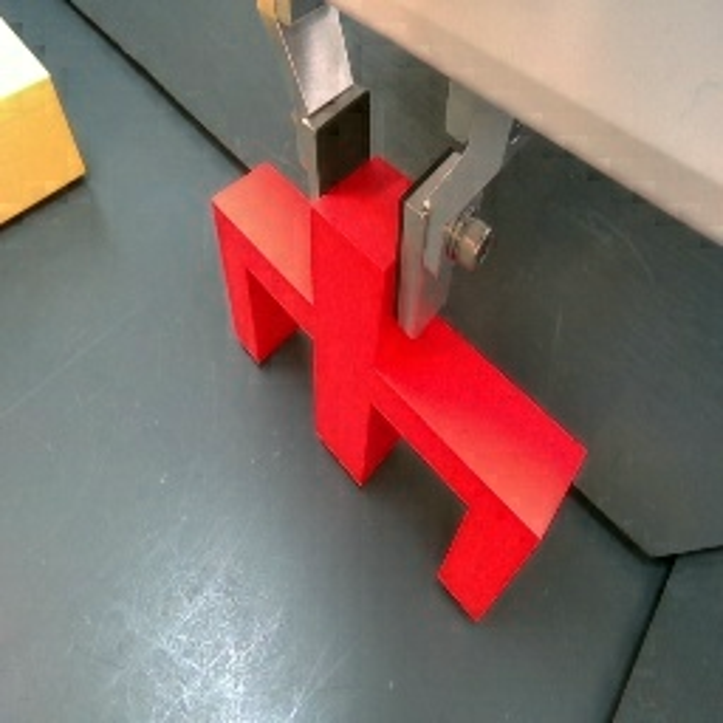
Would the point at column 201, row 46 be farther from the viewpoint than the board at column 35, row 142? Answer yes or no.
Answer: yes
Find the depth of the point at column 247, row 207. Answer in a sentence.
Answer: The point at column 247, row 207 lies at roughly 18.5 cm from the camera.
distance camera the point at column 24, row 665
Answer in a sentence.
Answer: The picture puts the point at column 24, row 665 at a depth of 16.7 cm.
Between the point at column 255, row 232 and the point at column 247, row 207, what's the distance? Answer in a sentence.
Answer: Between the point at column 255, row 232 and the point at column 247, row 207, the distance is 1.3 cm.
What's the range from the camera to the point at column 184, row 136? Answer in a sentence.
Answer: From the viewpoint of this photo, the point at column 184, row 136 is 31.7 cm away.
